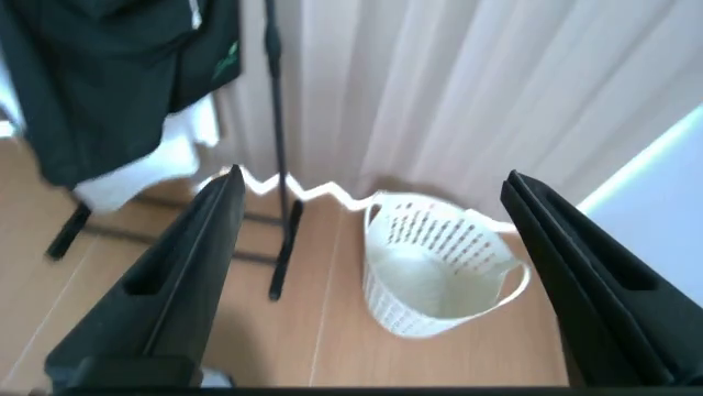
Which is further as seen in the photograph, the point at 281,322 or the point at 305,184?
the point at 305,184

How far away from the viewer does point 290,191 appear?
1.435 metres

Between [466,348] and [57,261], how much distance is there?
139.6cm

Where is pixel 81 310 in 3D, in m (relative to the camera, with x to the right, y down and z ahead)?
(-0.830, 0.357, 1.083)

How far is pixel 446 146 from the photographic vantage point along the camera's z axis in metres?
1.165

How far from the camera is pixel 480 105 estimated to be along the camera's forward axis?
1.006m

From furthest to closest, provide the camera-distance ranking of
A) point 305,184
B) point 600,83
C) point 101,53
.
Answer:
point 305,184
point 600,83
point 101,53

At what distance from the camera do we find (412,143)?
3.827 feet

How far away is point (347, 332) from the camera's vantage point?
114.6 cm

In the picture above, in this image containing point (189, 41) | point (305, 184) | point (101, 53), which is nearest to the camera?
point (101, 53)

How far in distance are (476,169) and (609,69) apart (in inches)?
19.04

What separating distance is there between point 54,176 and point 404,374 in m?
1.024

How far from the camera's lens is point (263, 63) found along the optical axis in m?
0.973

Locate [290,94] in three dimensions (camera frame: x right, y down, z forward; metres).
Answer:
(-0.168, -0.296, 1.025)

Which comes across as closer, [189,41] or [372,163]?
[189,41]

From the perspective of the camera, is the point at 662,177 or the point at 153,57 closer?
the point at 153,57

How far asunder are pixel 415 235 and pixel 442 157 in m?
0.297

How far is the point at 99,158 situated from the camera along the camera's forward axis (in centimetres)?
59.2

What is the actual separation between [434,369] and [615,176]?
878 mm

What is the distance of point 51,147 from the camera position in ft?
1.698

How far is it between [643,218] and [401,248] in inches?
29.61

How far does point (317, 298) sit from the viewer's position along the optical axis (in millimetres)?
1201

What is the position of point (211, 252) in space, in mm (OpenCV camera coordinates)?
(-38, 15, 96)
